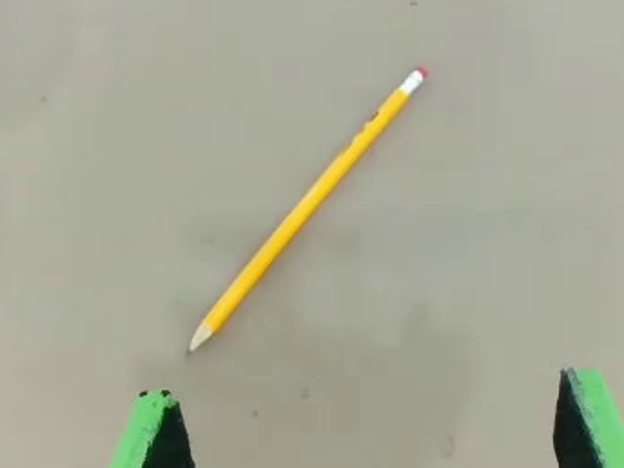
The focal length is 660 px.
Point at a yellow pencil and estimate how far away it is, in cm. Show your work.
Position in the image: (398, 98)
Opposite edges: (189, 349), (421, 68)
Apparent span = sqrt((421 - 189)^2 + (349 - 68)^2) = 364 px
True span ≈ 17.9 cm
Depth = focal length * true span / apparent span = 660 * 17.9 / 364 = 32.5 cm
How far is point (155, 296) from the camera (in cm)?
29.7
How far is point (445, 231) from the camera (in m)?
0.325
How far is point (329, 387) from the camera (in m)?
0.309
